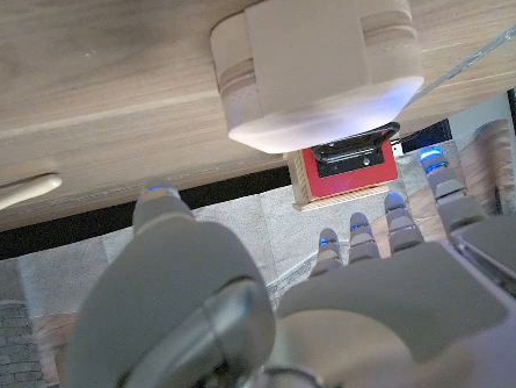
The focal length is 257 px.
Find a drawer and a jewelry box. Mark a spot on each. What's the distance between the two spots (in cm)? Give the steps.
Drawer: pixel (345, 172), depth ≈ 33.1 cm
Jewelry box: pixel (315, 59), depth ≈ 11.0 cm
Offset in the image plane ≈ 6.2 cm
Depth offset = 33.1 - 11.0 = 22.1 cm
Straight-line distance = √(offset in the image plane² + depth offset²) = √(6.2² + 22.1²) = 23.0 cm
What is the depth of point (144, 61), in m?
0.136
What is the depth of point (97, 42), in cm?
11.5
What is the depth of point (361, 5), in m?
0.105
